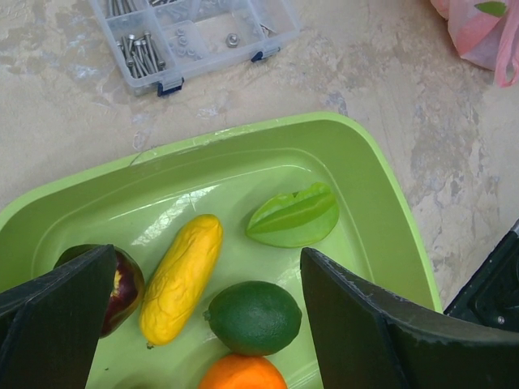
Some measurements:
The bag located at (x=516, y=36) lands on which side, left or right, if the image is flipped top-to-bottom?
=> right
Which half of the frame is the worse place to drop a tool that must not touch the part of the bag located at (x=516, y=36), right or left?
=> right
